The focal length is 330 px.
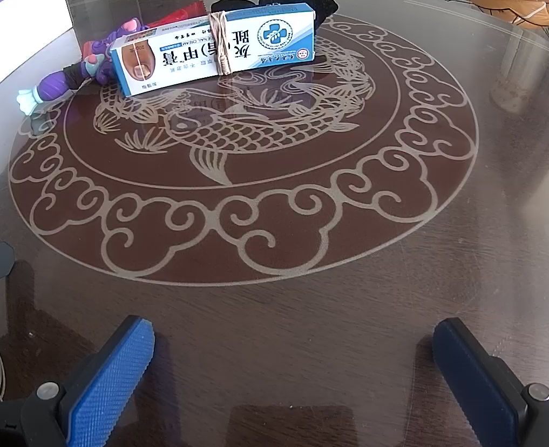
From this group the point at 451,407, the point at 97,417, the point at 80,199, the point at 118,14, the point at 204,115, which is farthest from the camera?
the point at 118,14

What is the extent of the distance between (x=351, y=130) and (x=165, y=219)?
0.105 metres

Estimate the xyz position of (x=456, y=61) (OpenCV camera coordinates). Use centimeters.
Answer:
(15.5, -14.0, 22.9)

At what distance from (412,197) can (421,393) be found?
0.086 metres

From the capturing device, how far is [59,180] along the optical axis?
0.525ft

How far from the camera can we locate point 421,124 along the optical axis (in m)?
0.173

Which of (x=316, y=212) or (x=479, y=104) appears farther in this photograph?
(x=479, y=104)

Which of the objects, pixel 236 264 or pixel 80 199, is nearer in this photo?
pixel 236 264

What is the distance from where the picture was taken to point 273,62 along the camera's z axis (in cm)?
20.7

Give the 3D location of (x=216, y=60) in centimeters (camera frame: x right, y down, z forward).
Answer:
(-3.9, -10.6, 19.7)

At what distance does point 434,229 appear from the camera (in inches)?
5.17

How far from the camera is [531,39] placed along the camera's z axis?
308 mm

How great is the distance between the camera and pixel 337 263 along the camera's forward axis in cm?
12.4

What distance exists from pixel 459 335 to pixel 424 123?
0.436 feet

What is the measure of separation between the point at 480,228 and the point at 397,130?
2.80 inches

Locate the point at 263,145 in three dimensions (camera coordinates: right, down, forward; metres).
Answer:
(-0.006, -0.039, 0.164)

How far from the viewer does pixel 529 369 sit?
0.300 feet

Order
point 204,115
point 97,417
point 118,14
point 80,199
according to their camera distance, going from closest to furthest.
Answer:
point 97,417, point 80,199, point 204,115, point 118,14

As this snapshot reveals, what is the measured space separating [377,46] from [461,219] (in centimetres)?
17.9

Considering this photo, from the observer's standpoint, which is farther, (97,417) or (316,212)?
(316,212)

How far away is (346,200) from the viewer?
0.464 ft

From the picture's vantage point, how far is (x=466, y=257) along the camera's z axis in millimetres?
122

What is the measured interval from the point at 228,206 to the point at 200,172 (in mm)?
26
